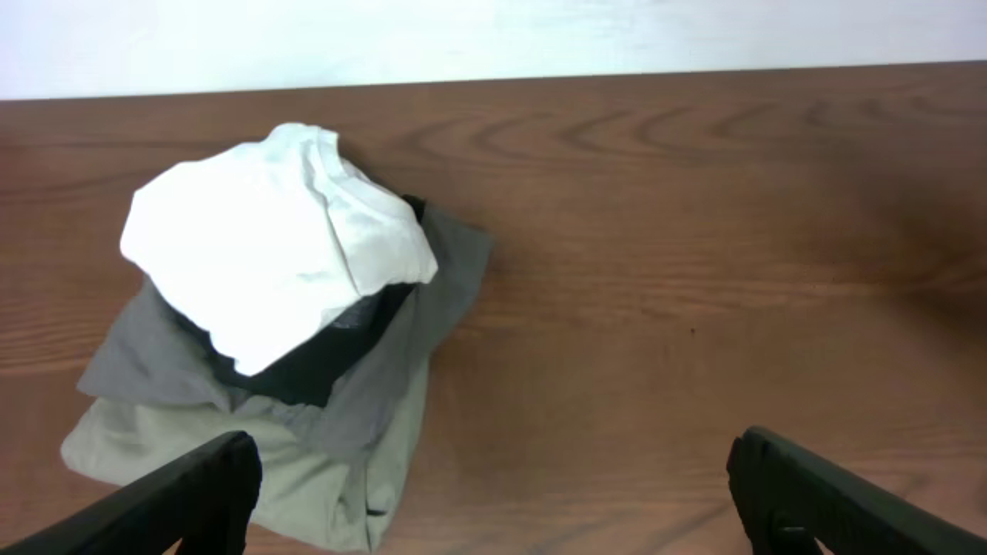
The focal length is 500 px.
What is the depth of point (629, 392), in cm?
49.0
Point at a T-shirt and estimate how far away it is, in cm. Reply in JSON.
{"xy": [262, 255], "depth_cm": 37.4}
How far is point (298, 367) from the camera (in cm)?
38.3
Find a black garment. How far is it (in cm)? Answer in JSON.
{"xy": [309, 367], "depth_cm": 38.5}
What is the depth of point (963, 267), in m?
0.568
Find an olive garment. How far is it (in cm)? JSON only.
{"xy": [316, 463], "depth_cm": 40.3}
